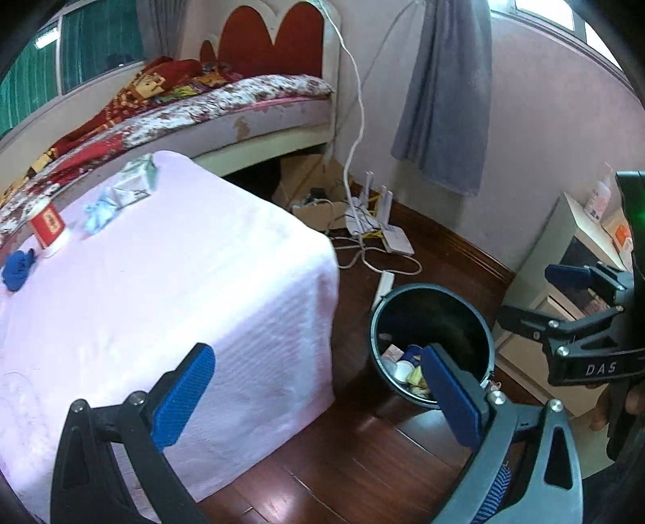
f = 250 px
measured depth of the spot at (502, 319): 129 mm
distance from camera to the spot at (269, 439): 367 mm
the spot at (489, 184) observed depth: 636 mm
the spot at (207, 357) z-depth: 103 mm
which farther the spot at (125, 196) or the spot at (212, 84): The spot at (212, 84)
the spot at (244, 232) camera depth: 225 mm
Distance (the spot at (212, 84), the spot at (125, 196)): 1224 mm
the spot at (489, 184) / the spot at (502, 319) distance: 762 mm
